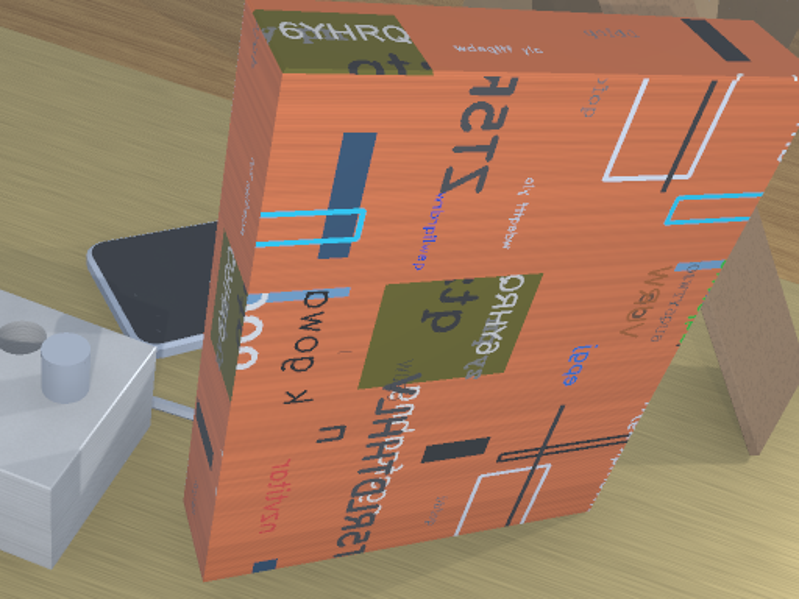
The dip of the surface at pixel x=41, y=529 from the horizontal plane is 90°.
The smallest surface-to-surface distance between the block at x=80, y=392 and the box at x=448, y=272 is 27 millimeters.
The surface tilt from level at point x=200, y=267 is 0°.
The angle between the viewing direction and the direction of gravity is 51°.
